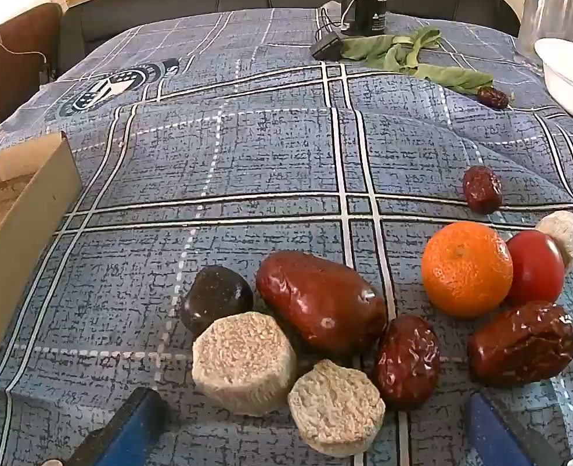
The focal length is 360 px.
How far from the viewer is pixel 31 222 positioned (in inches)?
5.83

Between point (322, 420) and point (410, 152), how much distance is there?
0.154m

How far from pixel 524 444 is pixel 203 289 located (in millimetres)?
107

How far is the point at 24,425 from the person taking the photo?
9.7cm

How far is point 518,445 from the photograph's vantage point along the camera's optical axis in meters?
0.061

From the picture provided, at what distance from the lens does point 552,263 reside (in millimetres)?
109

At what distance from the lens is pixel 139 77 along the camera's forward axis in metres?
0.343

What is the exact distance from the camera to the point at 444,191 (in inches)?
6.84

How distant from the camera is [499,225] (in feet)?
0.514

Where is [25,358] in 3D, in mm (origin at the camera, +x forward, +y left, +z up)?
(119, 116, -49)

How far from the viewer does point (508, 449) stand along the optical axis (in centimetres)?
6.4

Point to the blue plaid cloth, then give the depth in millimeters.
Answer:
[259,174], 190 millimeters

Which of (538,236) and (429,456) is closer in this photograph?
(429,456)

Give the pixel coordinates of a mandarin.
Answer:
(467,267)

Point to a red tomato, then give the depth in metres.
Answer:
(537, 267), 0.110 metres

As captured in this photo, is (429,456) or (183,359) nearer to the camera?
(429,456)

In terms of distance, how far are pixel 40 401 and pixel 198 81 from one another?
0.273 meters

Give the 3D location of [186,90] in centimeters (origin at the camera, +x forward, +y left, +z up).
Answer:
(27.8, 8.5, 12.2)

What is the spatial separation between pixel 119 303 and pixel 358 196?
4.72 inches

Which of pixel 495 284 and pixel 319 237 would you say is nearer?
pixel 495 284

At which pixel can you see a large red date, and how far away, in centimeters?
[320, 299], 10.4 centimeters

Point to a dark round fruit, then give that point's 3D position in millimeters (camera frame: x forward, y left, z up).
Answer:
(215,296), at (116, 24, -21)
